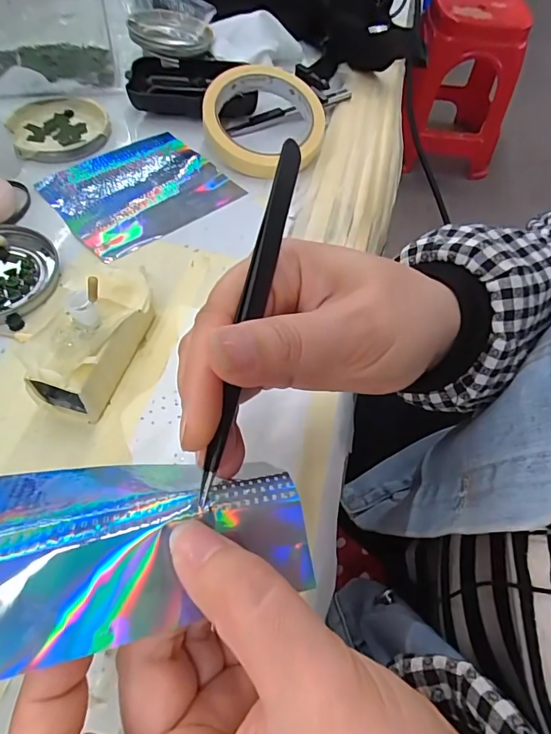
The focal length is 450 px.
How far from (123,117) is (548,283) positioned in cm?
40.7

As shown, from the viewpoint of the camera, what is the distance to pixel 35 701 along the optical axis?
11.0 cm

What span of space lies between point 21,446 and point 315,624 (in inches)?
7.17

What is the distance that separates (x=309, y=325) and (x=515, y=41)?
6.015 ft

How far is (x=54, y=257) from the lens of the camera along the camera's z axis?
297 mm

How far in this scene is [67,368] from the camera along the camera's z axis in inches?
8.36

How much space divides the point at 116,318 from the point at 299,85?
0.270 metres

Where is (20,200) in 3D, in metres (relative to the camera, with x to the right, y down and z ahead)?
(-0.184, -0.120, 0.322)

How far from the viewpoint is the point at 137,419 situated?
0.783 ft

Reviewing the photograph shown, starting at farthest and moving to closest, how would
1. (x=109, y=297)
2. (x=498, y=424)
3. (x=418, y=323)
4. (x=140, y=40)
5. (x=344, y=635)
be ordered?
(x=140, y=40)
(x=344, y=635)
(x=109, y=297)
(x=498, y=424)
(x=418, y=323)

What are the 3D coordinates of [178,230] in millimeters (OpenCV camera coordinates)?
(-69, -98, 319)

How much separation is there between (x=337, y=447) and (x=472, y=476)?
0.069 metres

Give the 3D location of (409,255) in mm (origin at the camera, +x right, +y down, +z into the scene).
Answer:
(68, -56, 226)

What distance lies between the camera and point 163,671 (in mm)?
128

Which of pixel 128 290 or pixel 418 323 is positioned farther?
pixel 128 290

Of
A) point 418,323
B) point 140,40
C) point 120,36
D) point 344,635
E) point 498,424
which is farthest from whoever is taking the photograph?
point 120,36

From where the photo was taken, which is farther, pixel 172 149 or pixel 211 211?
pixel 172 149

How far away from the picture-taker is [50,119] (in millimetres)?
384

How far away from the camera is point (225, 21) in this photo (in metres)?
0.458

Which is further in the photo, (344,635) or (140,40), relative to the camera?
(140,40)

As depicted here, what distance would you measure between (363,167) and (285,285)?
0.246 m

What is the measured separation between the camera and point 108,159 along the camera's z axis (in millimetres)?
360

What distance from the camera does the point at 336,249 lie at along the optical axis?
0.572 ft
